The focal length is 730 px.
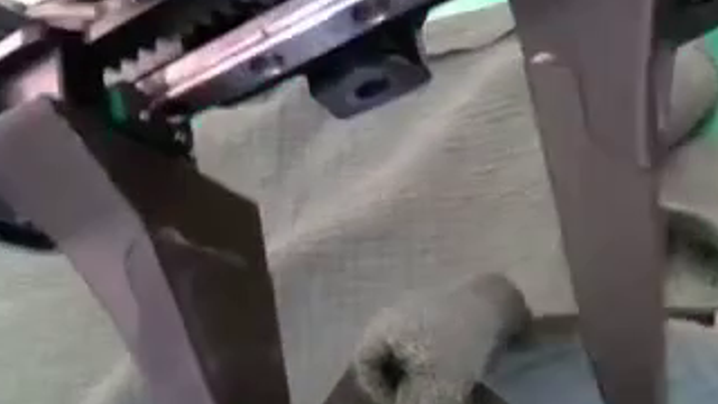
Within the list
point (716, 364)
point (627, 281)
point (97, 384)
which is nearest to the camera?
point (627, 281)

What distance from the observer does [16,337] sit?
1.178 feet

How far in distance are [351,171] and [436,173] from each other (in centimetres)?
5.0

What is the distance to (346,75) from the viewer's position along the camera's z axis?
149 mm

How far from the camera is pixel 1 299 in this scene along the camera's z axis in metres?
0.380

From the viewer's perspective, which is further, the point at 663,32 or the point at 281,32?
the point at 281,32

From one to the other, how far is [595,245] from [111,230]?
7.7cm

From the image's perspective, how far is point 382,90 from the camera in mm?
157

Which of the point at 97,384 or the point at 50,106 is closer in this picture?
the point at 50,106

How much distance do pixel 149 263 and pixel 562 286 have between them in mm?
213

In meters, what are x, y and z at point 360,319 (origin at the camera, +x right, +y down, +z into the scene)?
(0.000, 0.052, 0.317)

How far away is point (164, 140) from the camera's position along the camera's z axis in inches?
5.32

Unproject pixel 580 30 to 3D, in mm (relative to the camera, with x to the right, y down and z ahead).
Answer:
(29, -23, 101)

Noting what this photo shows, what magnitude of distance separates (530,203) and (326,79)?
0.205m

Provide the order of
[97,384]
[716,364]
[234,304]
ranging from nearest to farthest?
1. [234,304]
2. [716,364]
3. [97,384]

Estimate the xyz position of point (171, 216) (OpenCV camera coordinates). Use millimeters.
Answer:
(-33, 3, 128)

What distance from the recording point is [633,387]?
0.098 meters

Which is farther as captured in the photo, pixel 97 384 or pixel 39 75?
pixel 97 384

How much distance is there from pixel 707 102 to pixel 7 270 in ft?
1.235

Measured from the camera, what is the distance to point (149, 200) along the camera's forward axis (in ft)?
0.408

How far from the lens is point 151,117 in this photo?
13.2cm

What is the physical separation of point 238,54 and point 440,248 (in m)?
0.210

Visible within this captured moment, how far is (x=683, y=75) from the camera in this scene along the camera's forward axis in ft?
1.224
